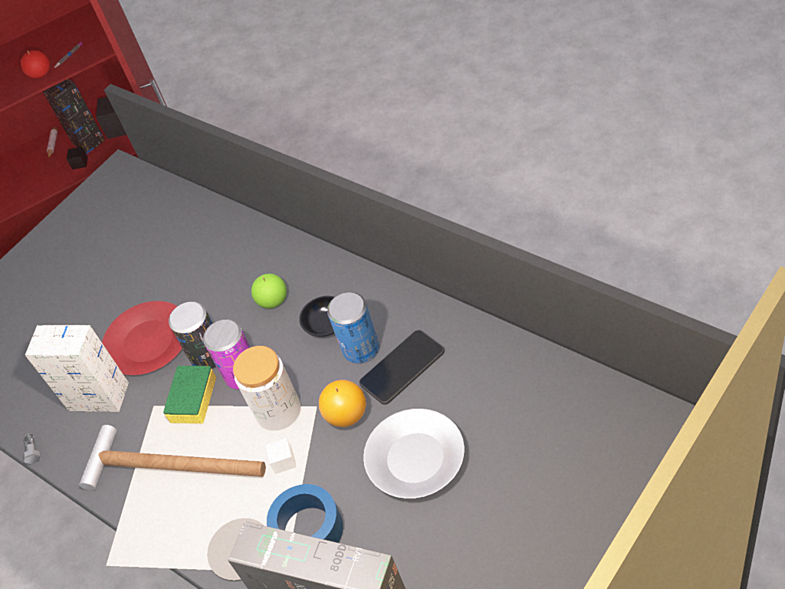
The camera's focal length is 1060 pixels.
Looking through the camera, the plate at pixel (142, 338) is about 6.4 ft away.
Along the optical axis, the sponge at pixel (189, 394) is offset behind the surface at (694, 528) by 1.3 ft.
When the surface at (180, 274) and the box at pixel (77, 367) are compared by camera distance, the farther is the surface at (180, 274).
